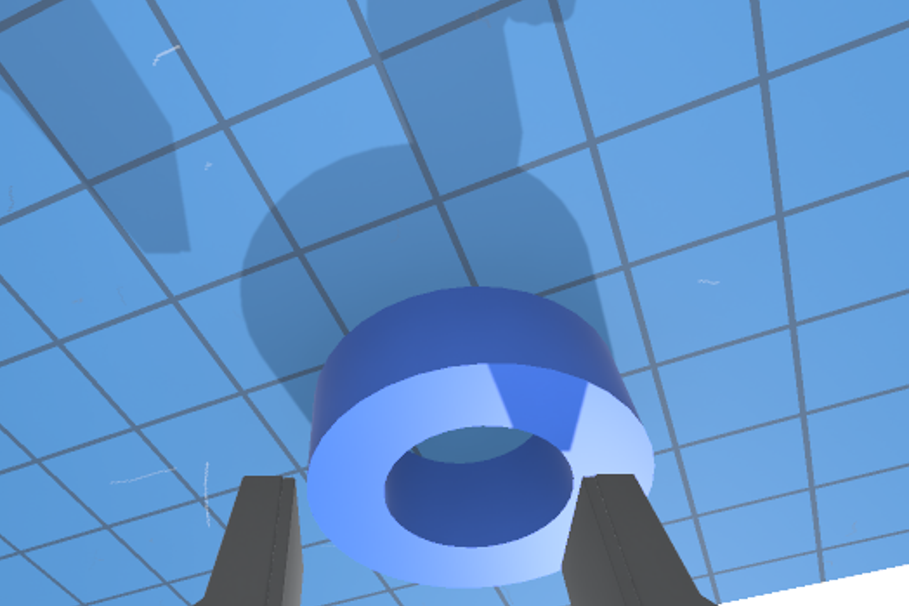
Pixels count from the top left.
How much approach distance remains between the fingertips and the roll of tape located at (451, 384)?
about 0.010 m
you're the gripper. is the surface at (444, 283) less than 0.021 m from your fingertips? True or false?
false
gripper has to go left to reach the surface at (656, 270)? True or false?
false
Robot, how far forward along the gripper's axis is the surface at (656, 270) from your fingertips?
about 0.029 m
